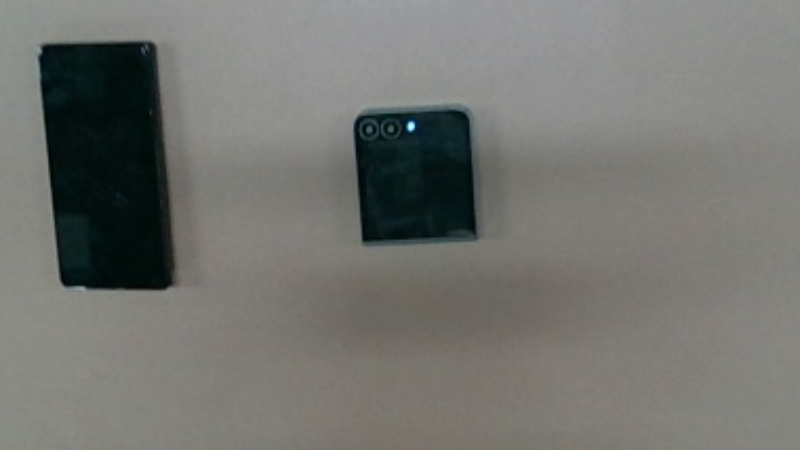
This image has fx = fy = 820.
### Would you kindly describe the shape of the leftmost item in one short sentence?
It is a tall, narrow rectangle.

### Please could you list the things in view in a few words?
Two dark phone-like devices, plain pale surface

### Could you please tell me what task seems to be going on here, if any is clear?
No clear task is visible

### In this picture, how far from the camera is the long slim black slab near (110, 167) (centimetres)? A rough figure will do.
The camera sees the long slim black slab near (110, 167) at a depth of 51 cm.

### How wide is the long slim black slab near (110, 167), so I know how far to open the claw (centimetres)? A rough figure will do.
The long slim black slab near (110, 167) is approximately 7 cm in width.

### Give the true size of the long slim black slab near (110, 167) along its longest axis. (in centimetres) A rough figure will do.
Taking its longest dimension, the long slim black slab near (110, 167) measures about 15 cm.

